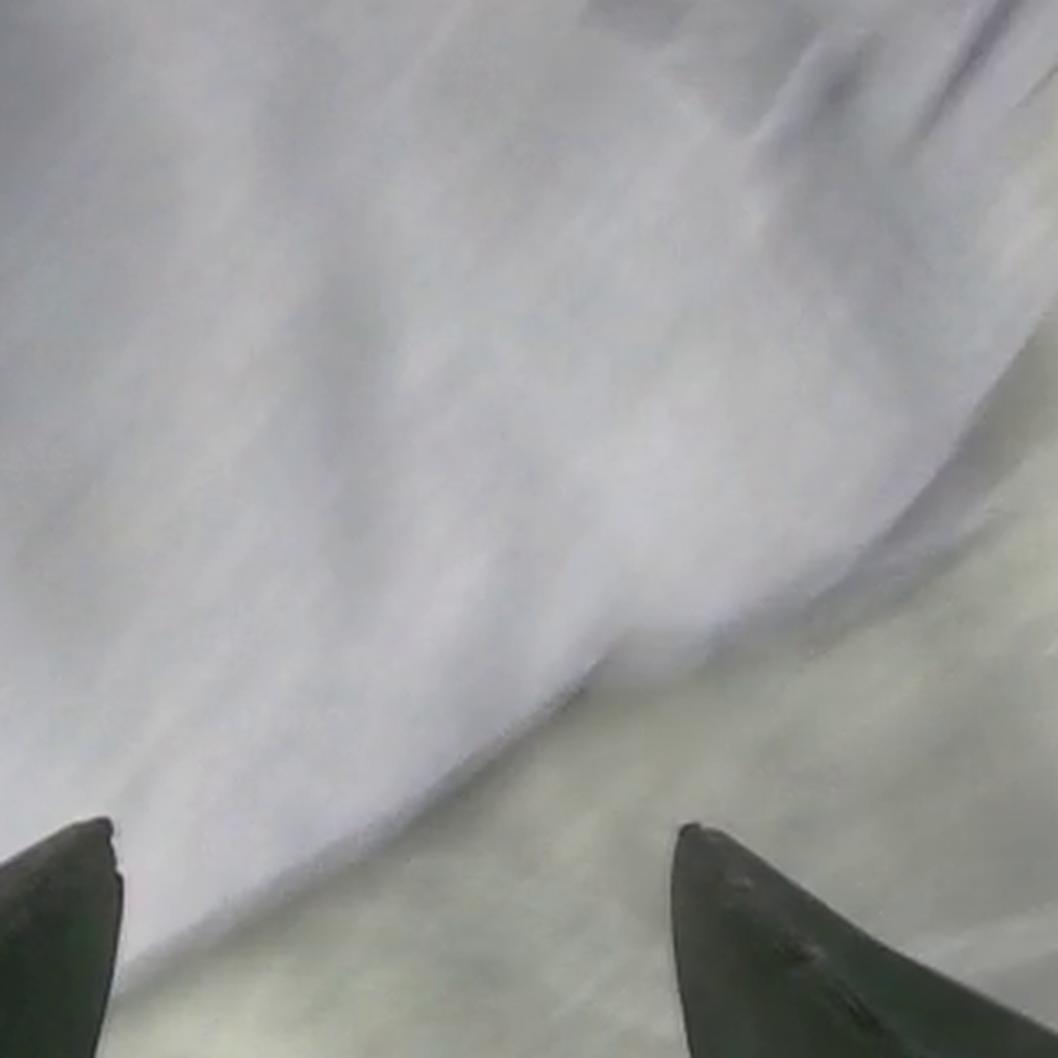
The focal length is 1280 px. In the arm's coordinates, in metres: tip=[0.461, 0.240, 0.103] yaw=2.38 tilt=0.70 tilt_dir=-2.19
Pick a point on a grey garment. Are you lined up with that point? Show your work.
Grey garment: at (219, 366)
Spot straight below the gripper: (465, 717)
Offset right in the picture ≈ -0.044 m
Offset up in the picture ≈ 0.062 m
Picture right, in the arm's axes = (cos(yaw), sin(yaw)) = (cos(2.38), sin(2.38)) = (-0.724, 0.690)
Picture up, in the arm's axes = (-sin(yaw), cos(yaw)) = (-0.690, -0.724)
Move = offset right × picture right + offset up × picture up = -0.044 × (-0.724, 0.690) + 0.062 × (-0.690, -0.724) = (-0.011, -0.075) m
Target = tip + move = (0.461, 0.240) + (-0.011, -0.075) = (0.450, 0.165) m
Length of the move = √((-0.011)² + (-0.075)²) = 0.076 m
Lined up (within 0.02 m)? 0.076 ≥ 0.02, so no
